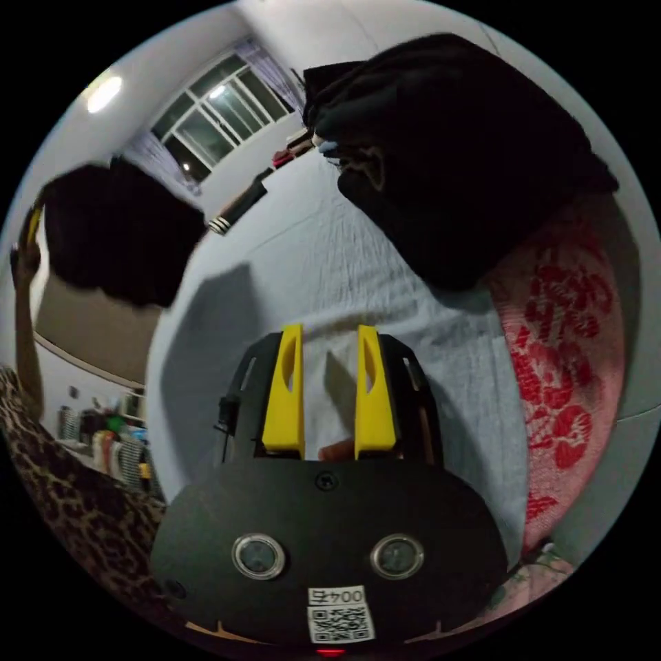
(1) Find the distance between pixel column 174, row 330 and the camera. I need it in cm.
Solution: The depth is 29.5 cm.
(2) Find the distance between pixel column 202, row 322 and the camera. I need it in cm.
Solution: The depth is 24.5 cm.
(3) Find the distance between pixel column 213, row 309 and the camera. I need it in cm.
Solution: The depth is 24.7 cm.
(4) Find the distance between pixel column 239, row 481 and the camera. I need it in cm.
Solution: The depth is 4.4 cm.
